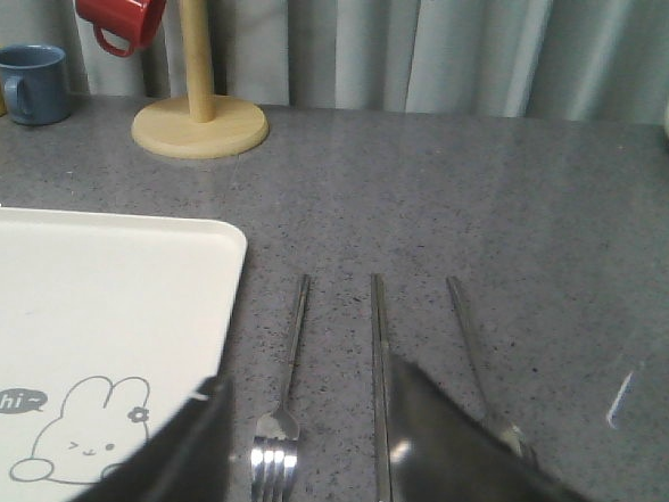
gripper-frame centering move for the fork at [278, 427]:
left by 18 millimeters and down by 126 millimeters
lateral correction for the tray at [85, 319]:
left
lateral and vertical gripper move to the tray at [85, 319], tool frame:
left by 153 millimeters and down by 101 millimeters
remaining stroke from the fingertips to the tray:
244 millimeters
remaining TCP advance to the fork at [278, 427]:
163 millimeters
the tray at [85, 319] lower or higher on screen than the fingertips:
higher
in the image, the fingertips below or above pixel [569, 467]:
above
